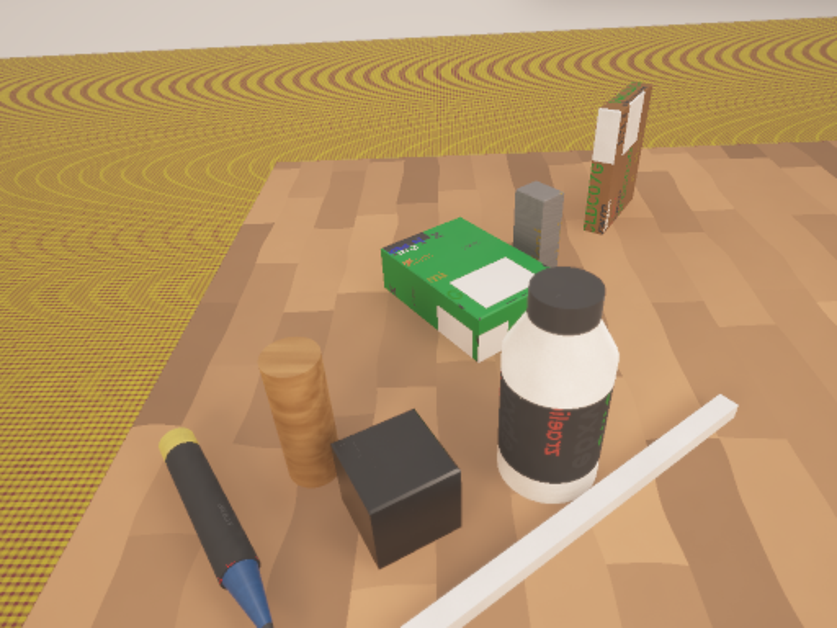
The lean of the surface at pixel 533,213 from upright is 0°.
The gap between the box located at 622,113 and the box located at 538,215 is 0.06 meters.
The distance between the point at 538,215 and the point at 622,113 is 0.10 meters.
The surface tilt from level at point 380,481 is 0°.
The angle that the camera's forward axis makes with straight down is 53°.
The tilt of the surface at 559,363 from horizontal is 61°.
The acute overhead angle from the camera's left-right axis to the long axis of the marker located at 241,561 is 55°.
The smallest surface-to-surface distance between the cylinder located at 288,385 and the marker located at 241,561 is 0.03 meters.
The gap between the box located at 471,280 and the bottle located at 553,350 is 0.06 meters.
